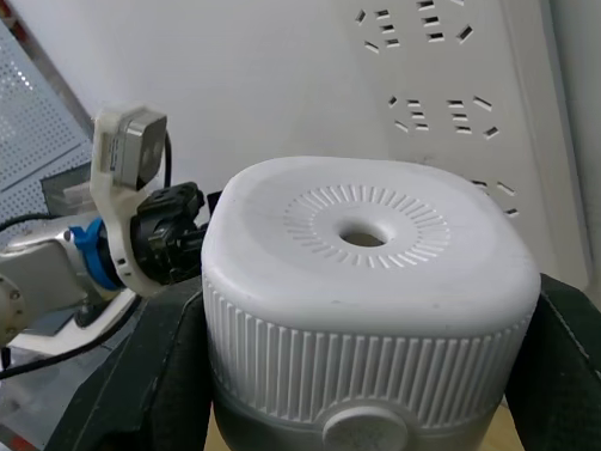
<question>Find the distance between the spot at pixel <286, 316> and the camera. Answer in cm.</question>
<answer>The camera is 6.4 cm from the spot at pixel <286, 316>.</answer>
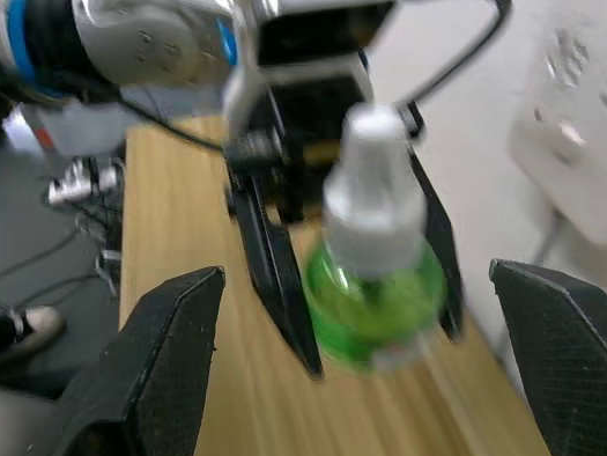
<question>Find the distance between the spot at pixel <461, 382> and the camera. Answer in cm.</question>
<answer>The camera is 33.4 cm from the spot at pixel <461, 382>.</answer>
